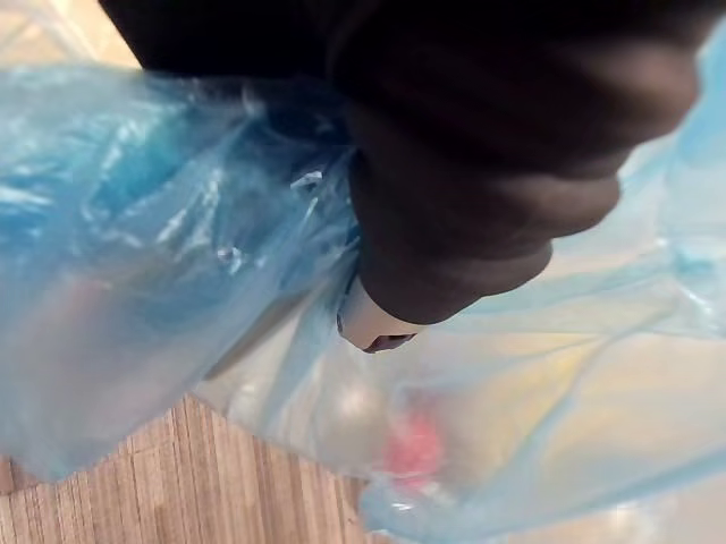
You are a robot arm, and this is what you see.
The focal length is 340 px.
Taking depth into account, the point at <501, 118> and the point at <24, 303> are 0.184 m apart.
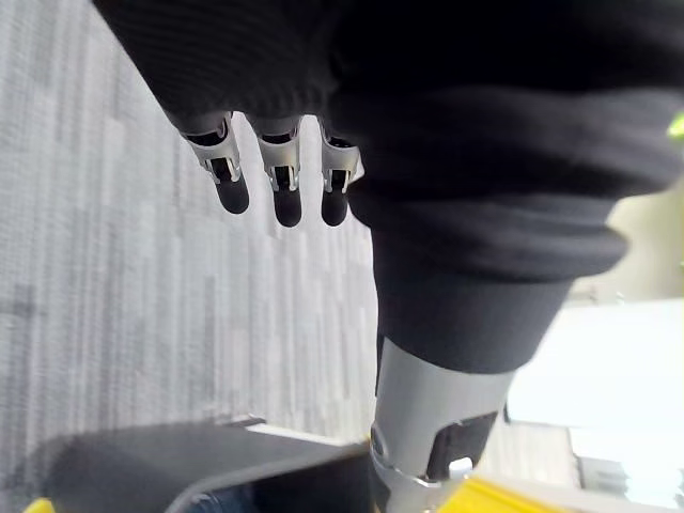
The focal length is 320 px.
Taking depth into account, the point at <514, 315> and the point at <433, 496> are 0.068 m apart.
